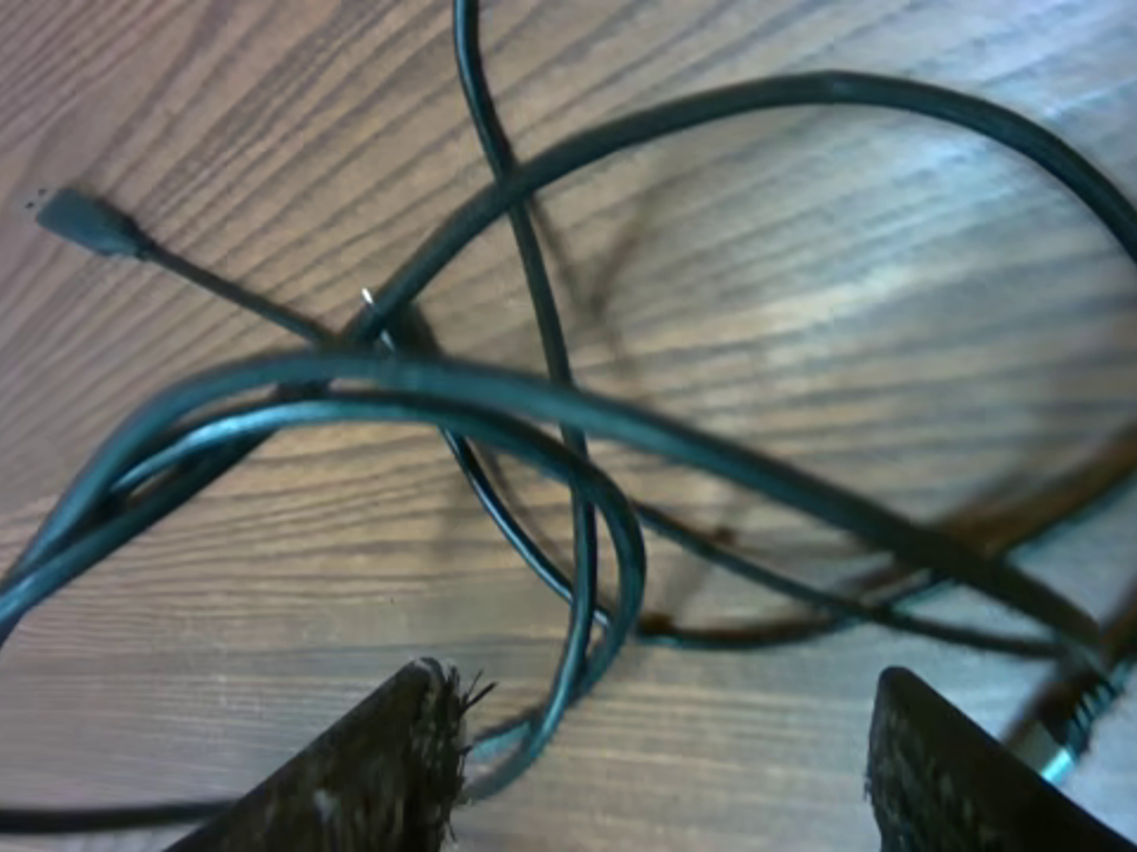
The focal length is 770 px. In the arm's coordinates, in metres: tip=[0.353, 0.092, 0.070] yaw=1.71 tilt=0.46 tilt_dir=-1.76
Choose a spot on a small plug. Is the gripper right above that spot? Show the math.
Small plug: pixel (79, 216)
Where the gripper would land: (835, 489)
Offset right in the picture ≈ -0.258 m
Offset up in the picture ≈ 0.054 m
Picture right, in the arm's axes = (cos(yaw), sin(yaw)) = (cos(1.71), sin(1.71)) = (-0.139, 0.990)
Picture up, in the arm's axes = (-sin(yaw), cos(yaw)) = (-0.990, -0.139)
Move = offset right × picture right + offset up × picture up = -0.258 × (-0.139, 0.990) + 0.054 × (-0.990, -0.139) = (-0.018, -0.263) m
Target = tip + move = (0.353, 0.092) + (-0.018, -0.263) = (0.335, -0.171) m
Distance to move = √((-0.018)² + (-0.263)²) = 0.264 m
Lined up (within 0.02 m)? 0.264 ≥ 0.02, so no
